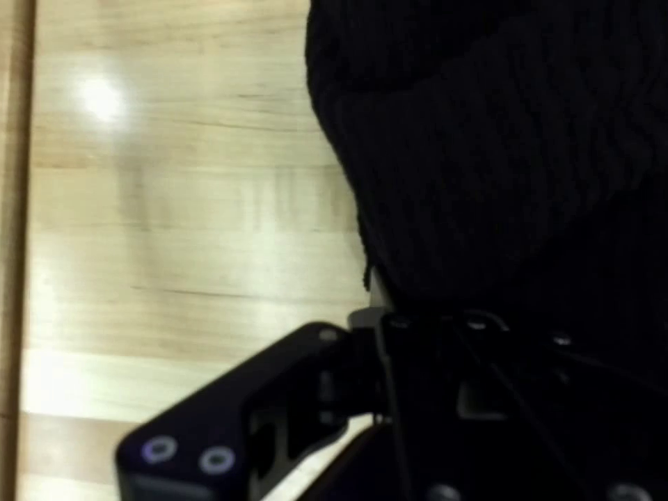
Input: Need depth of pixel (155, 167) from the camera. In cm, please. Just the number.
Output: 21.4
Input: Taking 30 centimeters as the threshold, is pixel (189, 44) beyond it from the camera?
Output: Nope
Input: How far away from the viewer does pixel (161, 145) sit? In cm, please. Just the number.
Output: 21.3
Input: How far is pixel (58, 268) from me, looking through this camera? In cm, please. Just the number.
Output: 22.0
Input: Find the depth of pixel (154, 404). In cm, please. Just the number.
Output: 21.0
